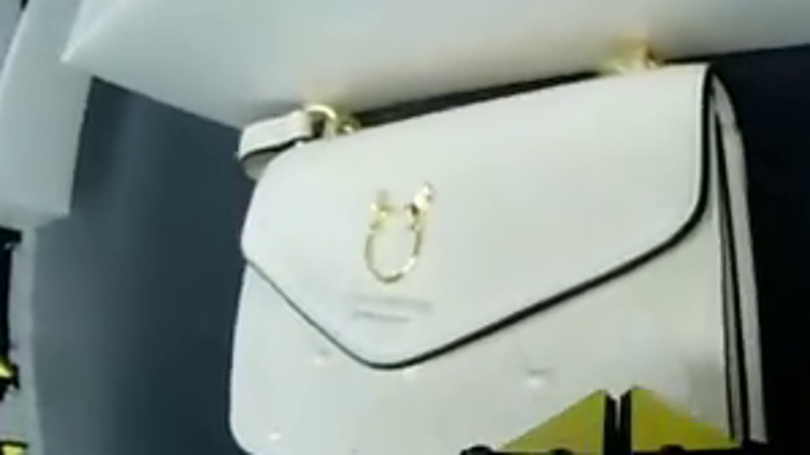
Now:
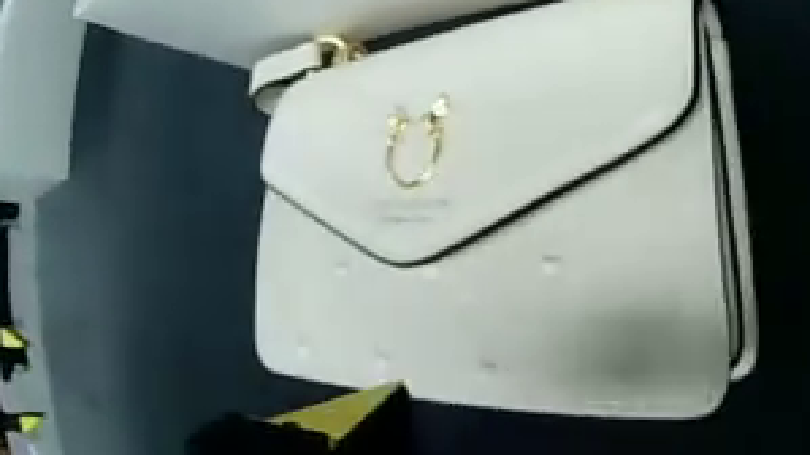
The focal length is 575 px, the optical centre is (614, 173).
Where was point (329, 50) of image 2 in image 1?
[319, 119]
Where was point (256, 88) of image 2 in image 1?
[244, 153]
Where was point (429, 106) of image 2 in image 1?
[412, 196]
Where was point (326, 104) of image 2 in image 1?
[309, 181]
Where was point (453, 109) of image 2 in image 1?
[437, 201]
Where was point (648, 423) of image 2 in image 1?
out of view
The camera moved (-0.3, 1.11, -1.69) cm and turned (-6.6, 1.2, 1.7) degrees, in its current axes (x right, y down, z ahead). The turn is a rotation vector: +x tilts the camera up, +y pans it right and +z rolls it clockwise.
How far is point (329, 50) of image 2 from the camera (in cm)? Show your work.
Same point in image 1: (319, 119)
Lens distortion: too large to triangulate
Depth ≈ 25.5 cm
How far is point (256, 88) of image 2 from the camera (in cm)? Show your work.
Same point in image 1: (244, 153)
Lens distortion: too large to triangulate
Depth ≈ 24.6 cm
